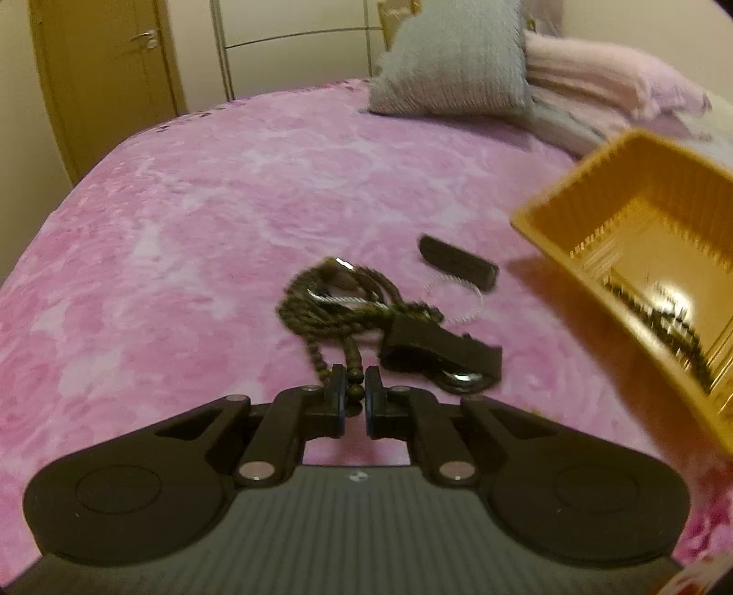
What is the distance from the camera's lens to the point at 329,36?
1.629 metres

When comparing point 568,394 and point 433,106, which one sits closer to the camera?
point 568,394

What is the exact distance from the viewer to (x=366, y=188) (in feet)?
1.364

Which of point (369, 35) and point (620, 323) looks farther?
point (369, 35)

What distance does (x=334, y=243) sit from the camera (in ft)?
1.078

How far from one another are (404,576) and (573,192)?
1.052 feet

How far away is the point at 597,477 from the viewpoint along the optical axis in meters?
0.048

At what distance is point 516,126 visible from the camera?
607mm

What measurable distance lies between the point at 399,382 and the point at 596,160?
27.2cm

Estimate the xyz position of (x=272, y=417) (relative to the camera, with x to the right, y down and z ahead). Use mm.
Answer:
(-22, 33, 82)

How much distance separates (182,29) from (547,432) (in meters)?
2.178

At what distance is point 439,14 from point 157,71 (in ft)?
5.397

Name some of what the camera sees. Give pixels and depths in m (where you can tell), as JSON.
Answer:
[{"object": "thin pearl-like bracelet", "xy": [458, 298]}, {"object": "metal buckle", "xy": [435, 355], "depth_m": 0.185}, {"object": "pink bedspread", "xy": [183, 220], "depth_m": 0.389}, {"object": "dark beaded necklace", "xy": [316, 311]}]

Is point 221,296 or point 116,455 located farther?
point 221,296

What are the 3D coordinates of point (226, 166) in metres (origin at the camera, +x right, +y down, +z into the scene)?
(-0.225, -0.210, 0.523)

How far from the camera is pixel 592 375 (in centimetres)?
18.1

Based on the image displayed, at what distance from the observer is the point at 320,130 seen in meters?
0.630

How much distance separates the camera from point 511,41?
19.10 inches
